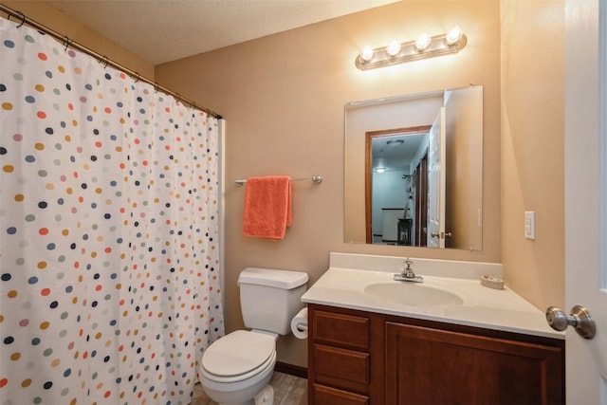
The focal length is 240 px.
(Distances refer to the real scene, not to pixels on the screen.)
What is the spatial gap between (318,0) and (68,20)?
167 centimetres

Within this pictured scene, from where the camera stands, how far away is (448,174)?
1.37 m

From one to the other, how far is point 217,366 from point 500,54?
2170 mm

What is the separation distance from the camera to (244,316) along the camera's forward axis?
5.27 ft

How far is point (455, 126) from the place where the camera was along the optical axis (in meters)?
1.35

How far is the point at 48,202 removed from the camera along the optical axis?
909 mm

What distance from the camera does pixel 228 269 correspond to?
74.0 inches

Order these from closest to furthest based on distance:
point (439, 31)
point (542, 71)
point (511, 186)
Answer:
1. point (542, 71)
2. point (511, 186)
3. point (439, 31)

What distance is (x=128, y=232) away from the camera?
48.2 inches

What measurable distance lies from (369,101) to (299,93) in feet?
1.62

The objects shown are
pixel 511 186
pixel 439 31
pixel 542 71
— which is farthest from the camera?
pixel 439 31

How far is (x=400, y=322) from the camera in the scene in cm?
95

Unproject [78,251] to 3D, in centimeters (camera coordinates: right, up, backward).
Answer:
(-94, -21, -100)

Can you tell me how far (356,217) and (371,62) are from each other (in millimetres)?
962

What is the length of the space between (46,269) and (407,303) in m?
1.59

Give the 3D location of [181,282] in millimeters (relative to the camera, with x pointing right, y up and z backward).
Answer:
(-757, -495, -1488)

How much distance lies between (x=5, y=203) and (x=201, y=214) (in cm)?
91

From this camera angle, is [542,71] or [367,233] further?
[367,233]

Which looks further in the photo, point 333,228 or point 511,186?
point 333,228

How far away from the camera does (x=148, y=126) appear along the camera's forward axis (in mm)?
1319

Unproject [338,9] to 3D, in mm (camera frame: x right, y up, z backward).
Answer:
(221, 1228, -1528)

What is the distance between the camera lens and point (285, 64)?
172 cm
